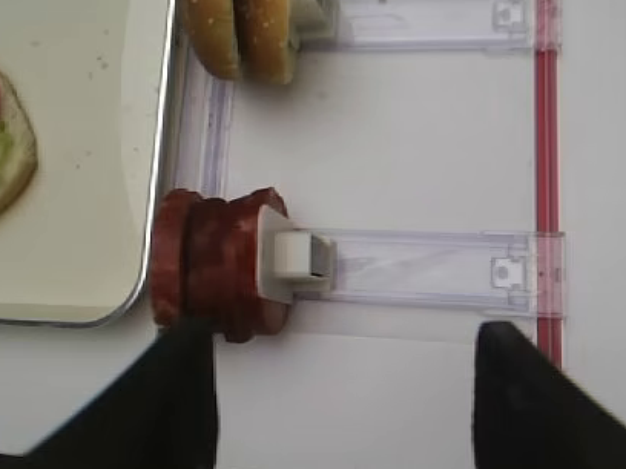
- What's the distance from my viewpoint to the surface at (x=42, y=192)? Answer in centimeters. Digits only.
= 39.5
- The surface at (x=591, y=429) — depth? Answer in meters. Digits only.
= 0.085
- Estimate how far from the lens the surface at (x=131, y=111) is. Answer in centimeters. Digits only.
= 39.1
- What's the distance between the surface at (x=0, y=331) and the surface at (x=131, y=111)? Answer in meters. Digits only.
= 0.128
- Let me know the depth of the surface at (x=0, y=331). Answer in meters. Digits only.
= 0.390
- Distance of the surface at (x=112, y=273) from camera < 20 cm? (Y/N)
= N
